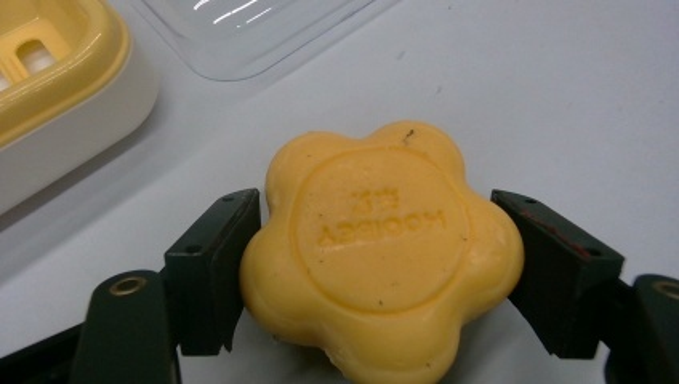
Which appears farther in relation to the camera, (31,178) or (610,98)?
(610,98)

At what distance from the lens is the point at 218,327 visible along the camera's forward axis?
0.220 ft

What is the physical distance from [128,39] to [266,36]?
56 millimetres

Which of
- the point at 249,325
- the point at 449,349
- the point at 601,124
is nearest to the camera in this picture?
the point at 449,349

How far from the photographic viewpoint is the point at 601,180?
0.114 m

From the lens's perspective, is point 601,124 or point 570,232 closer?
point 570,232

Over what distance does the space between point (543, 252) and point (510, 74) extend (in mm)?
88

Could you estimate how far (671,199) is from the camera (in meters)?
0.111

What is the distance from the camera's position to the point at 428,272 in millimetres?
63

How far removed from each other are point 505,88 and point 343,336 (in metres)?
0.113

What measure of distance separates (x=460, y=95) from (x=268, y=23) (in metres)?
0.086

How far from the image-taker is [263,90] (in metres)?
0.134

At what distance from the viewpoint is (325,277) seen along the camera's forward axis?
63 mm

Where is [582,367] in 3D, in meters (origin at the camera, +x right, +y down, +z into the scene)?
(0.056, 0.041, 0.080)

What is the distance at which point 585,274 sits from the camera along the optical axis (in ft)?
0.204

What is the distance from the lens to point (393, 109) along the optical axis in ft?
0.420

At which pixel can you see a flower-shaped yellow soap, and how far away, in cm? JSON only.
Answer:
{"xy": [383, 248], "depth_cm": 6.5}

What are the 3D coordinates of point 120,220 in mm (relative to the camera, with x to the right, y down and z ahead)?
(-72, 9, 113)
